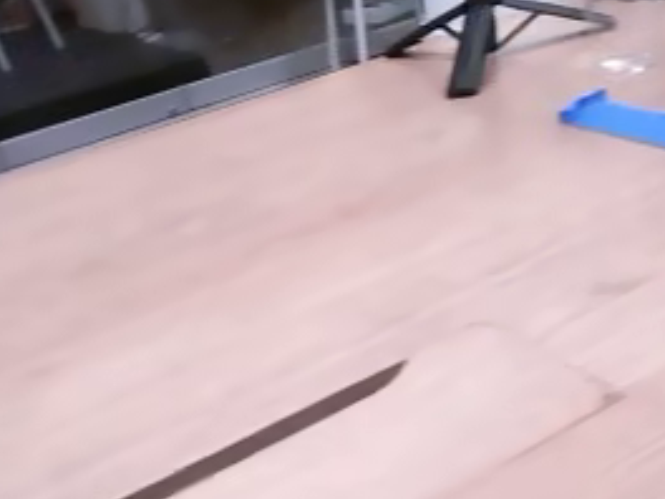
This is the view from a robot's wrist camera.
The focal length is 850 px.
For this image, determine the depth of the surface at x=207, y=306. 45.8 cm
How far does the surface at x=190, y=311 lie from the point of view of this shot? 45.5 cm
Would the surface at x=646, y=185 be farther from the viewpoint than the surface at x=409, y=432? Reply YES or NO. YES
